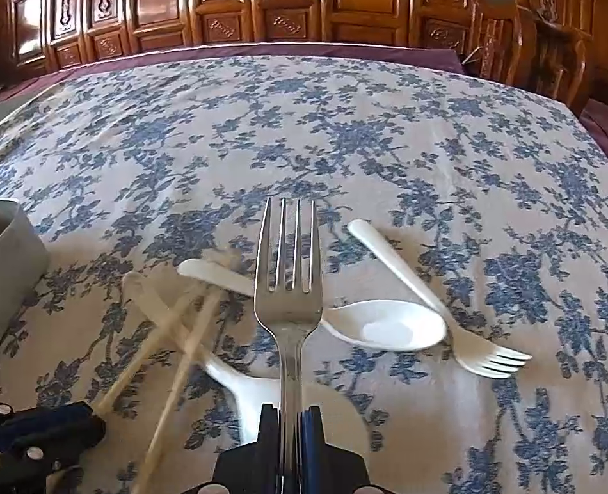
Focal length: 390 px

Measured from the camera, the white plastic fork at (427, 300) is 22 cm away.
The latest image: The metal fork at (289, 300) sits 16 cm from the camera.
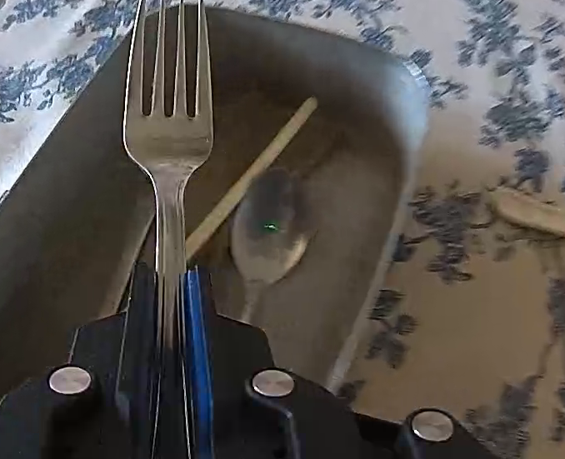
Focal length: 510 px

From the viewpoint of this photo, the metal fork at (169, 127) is 15 cm away.
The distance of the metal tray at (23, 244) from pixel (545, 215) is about 22 cm.
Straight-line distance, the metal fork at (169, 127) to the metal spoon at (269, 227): 7 cm.
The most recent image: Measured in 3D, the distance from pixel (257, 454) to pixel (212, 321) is 3 cm.
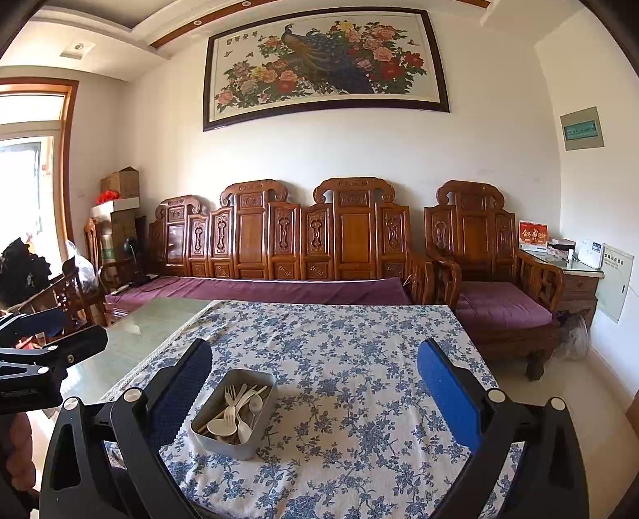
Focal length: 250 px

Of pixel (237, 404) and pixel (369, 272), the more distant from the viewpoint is pixel (369, 272).
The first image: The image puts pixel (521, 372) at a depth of 19 cm.
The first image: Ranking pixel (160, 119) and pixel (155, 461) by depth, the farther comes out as pixel (160, 119).
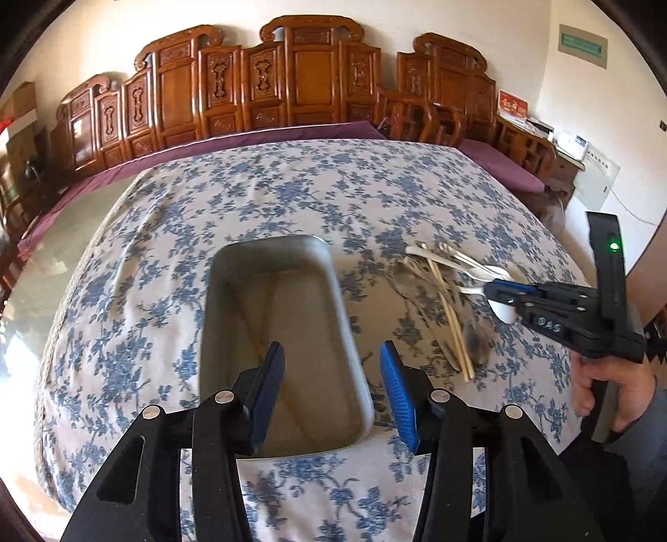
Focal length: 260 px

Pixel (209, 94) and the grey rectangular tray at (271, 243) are 122 cm apart.
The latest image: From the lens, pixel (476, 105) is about 111 cm away.
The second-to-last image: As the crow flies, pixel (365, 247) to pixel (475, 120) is 124 cm.
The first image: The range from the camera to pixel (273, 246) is 18 cm.
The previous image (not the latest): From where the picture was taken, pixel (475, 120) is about 133 cm away.
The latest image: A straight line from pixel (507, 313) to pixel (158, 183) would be 72 cm long.
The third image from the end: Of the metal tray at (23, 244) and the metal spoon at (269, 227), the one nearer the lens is the metal tray.
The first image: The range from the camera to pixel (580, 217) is 29 cm.
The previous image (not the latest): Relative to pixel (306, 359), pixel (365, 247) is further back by 93 cm.
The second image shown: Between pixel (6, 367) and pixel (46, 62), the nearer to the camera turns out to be pixel (6, 367).
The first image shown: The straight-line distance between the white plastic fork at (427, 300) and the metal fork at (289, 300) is 10 cm.
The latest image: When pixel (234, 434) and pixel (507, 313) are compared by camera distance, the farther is pixel (507, 313).
